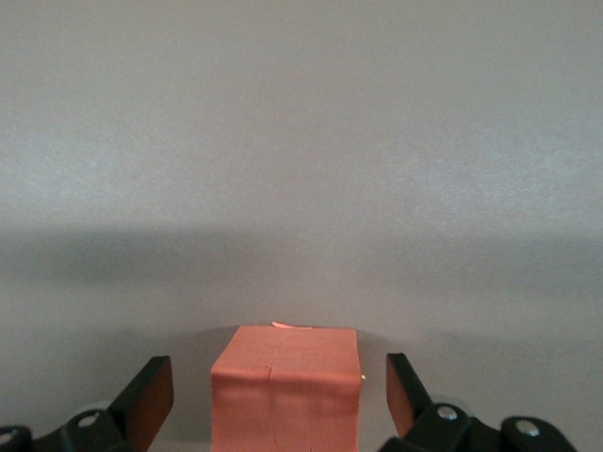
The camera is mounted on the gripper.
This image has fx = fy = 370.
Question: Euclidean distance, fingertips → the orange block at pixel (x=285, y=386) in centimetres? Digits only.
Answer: 2

